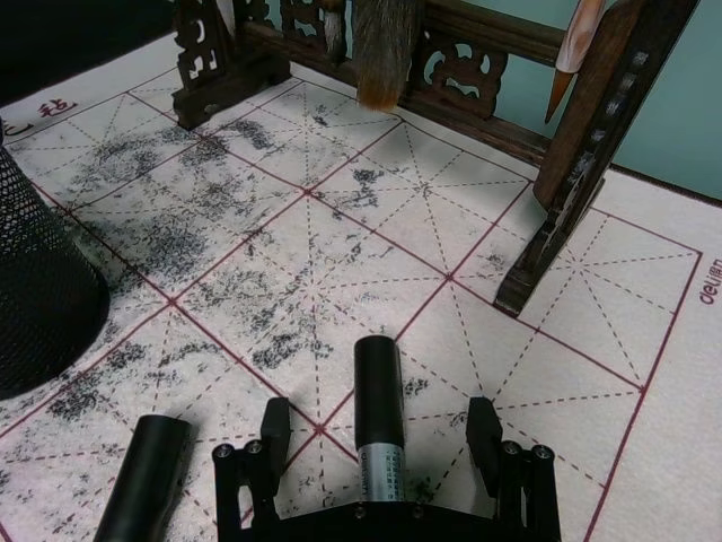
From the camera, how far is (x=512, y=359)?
201mm

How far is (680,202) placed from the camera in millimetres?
264

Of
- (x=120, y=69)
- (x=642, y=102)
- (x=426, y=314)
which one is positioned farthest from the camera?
(x=120, y=69)

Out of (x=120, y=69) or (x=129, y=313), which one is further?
(x=120, y=69)

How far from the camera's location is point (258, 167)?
0.942 feet

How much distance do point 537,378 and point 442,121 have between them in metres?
0.13

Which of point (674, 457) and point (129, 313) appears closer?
point (674, 457)

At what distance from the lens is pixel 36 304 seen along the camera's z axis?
0.585ft

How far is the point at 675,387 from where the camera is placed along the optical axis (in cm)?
19.1

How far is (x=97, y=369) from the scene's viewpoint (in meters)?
0.20

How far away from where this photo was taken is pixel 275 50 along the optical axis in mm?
278

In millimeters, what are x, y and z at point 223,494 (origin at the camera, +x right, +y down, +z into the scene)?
(-38, 62, 124)

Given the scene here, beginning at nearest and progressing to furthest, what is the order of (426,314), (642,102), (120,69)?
(642,102), (426,314), (120,69)

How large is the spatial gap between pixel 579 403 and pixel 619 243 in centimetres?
10.5

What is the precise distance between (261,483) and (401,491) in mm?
55

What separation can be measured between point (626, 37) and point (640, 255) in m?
0.13

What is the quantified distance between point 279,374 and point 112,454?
0.237 feet

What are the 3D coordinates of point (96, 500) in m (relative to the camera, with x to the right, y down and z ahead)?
(-0.099, 0.087, 0.166)

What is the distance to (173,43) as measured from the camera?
395mm

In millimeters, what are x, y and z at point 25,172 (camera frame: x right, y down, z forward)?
(-216, -64, 286)

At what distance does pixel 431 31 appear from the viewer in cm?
20.6

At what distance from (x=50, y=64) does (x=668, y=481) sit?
0.50m

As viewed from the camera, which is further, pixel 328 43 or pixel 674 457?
pixel 328 43
